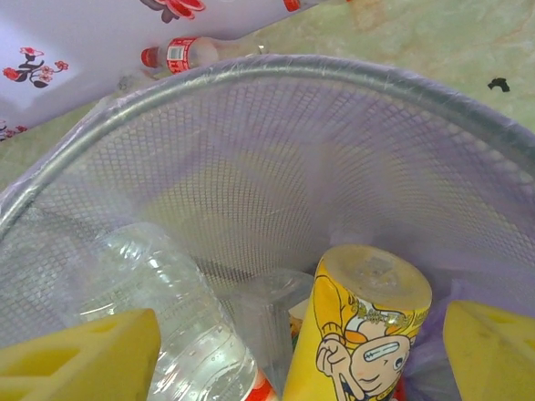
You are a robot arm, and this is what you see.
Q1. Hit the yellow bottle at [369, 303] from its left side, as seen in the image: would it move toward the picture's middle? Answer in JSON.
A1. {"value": "no"}

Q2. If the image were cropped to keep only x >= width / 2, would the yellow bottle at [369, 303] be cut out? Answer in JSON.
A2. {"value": "no"}

